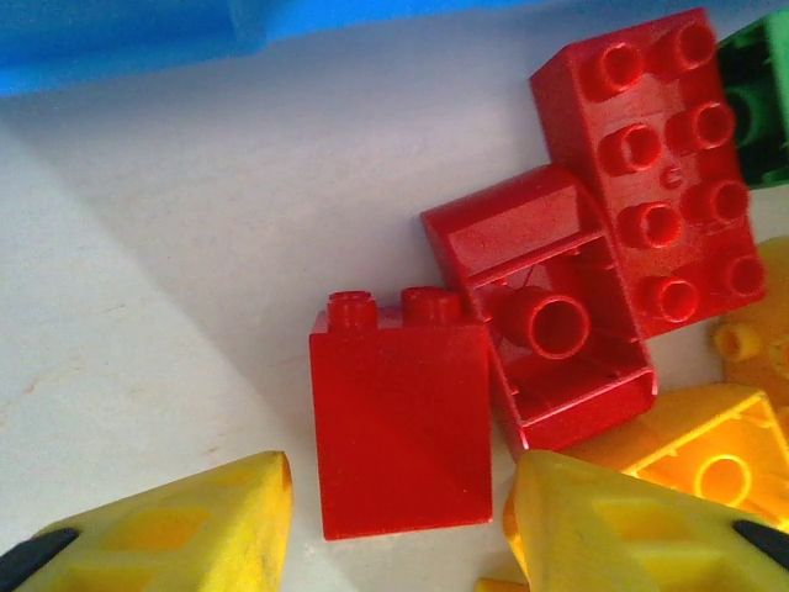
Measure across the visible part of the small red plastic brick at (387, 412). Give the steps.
Physical size ≈ 3.1 cm
Edge pixels: (316, 417), (488, 405)
Size in the image = √((488 - 316)² + (417 - 405)²) = 172 px
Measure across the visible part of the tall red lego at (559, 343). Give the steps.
Physical size ≈ 5.7 cm
Edge pixels: (499, 185), (595, 435)
Size in the image = √((595 - 499)² + (435 - 185)²) = 268 px
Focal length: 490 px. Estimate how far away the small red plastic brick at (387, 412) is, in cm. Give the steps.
Distance = focal length · physical size / size in the image = 490 · 3.1 / 172 = 8.8 cm
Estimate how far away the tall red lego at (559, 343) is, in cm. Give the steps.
Distance = focal length · physical size / size in the image = 490 · 5.7 / 268 = 10.4 cm
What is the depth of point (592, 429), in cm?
10.3
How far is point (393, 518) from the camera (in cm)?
8.8
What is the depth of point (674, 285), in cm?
10.1
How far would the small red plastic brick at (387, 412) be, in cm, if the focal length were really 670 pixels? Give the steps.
Distance = focal length · physical size / size in the image = 670 · 3.1 / 172 = 12.1 cm
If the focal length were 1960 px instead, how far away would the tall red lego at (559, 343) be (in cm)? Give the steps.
Distance = focal length · physical size / size in the image = 1960 · 5.7 / 268 = 41.7 cm
